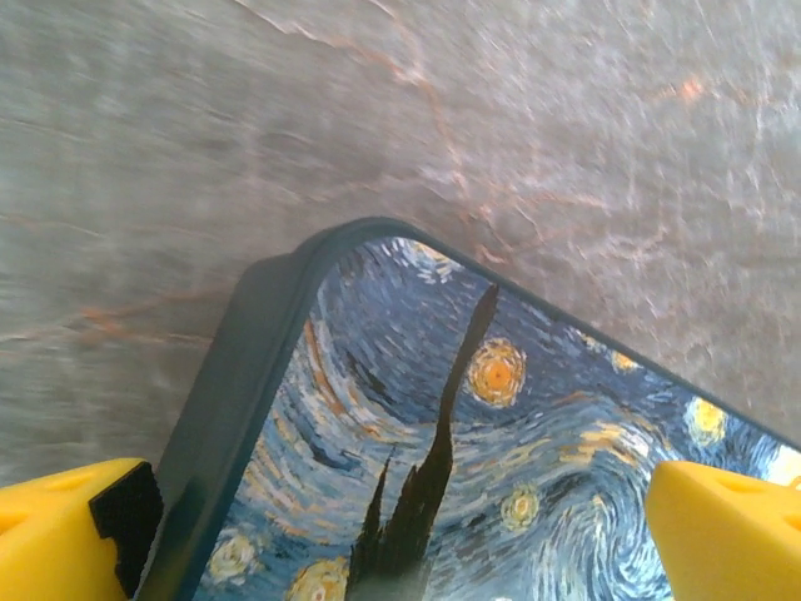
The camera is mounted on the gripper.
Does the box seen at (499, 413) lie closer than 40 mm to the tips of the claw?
yes
